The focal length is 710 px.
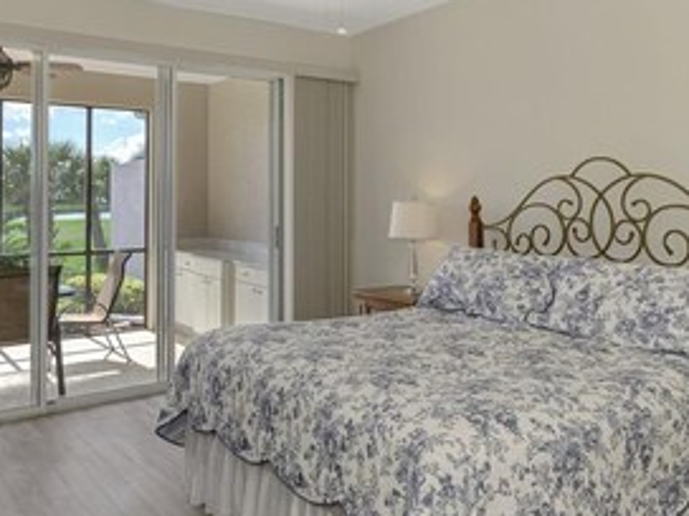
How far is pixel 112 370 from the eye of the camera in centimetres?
491

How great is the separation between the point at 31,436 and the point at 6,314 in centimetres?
77

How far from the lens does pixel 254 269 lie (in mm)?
5514

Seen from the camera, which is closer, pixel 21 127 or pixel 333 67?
pixel 21 127

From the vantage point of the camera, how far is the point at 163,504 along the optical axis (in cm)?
321

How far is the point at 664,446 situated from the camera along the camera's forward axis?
7.31ft

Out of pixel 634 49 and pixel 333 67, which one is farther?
pixel 333 67

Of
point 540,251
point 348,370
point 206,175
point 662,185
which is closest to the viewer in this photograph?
point 348,370

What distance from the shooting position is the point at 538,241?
13.5 ft

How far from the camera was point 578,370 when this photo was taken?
8.18 feet

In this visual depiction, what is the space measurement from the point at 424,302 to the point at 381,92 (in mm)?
2075

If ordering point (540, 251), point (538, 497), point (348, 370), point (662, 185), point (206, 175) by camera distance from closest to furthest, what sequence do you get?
1. point (538, 497)
2. point (348, 370)
3. point (662, 185)
4. point (540, 251)
5. point (206, 175)

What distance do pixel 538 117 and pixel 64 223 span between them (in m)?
2.99

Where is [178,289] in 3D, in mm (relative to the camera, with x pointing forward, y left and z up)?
(5110, 1148, -204)

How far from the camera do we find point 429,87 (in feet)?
15.9

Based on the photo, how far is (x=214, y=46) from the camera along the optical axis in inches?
195

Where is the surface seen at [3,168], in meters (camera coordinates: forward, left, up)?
(4.35, 2.01, 0.55)

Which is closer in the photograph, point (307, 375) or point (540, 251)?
point (307, 375)

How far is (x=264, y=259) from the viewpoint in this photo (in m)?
5.48

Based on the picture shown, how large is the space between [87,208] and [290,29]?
199 centimetres

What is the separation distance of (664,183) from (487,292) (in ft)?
3.38

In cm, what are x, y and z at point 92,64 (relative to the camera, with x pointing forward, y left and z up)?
(460, 160, 126)

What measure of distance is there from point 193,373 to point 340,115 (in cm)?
297
